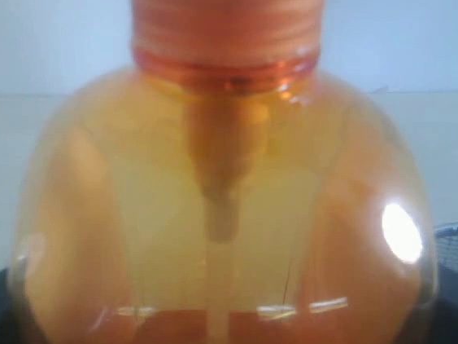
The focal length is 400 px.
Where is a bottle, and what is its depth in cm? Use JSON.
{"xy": [246, 157], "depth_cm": 44.2}
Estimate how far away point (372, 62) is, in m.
0.554
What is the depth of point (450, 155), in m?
0.459
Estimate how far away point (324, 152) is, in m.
0.452
